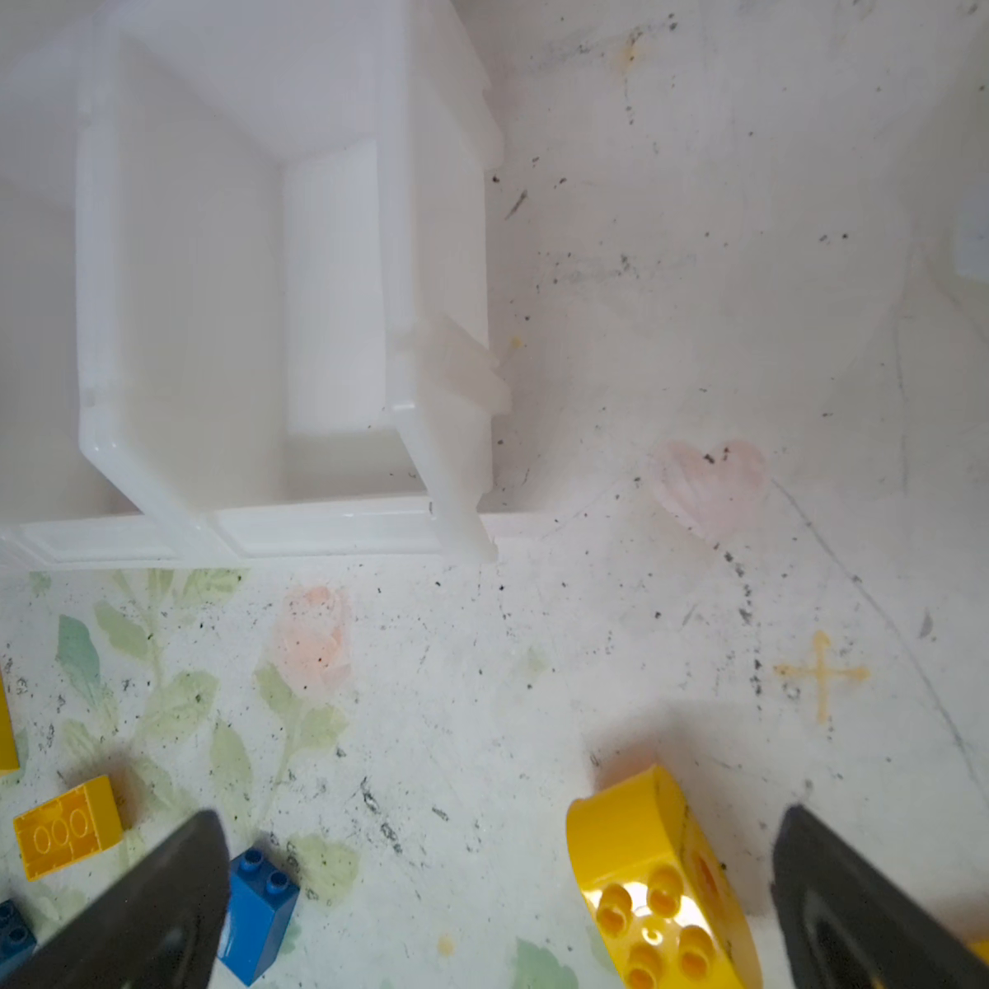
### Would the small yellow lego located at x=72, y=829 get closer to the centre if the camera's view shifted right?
no

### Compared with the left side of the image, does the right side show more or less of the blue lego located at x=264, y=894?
less

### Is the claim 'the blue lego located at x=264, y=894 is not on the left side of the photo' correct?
no

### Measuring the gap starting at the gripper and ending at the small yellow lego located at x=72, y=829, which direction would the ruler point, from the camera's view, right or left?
left

